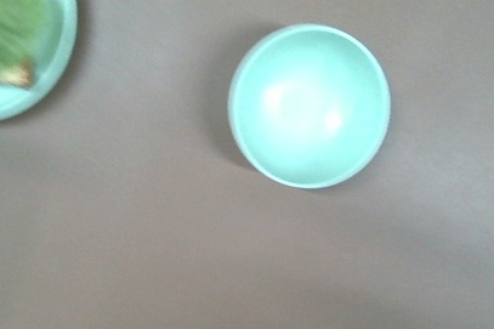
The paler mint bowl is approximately 140mm in width.
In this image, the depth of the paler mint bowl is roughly 442mm.
